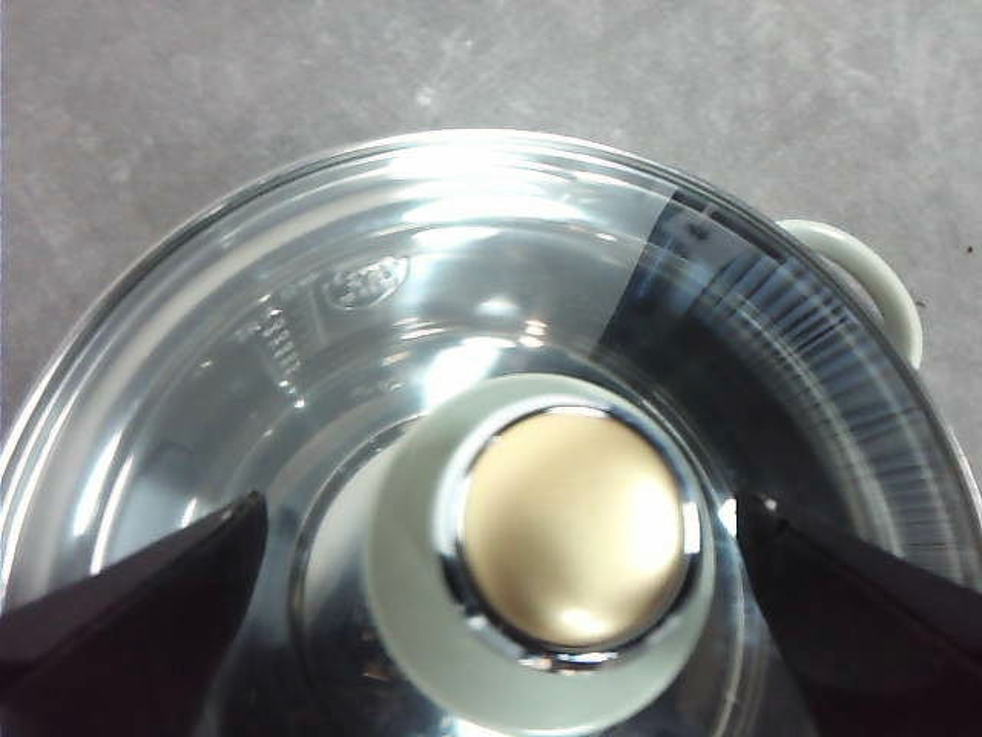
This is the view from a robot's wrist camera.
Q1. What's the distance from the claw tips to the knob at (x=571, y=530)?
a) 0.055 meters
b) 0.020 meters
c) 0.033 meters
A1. b) 0.020 meters

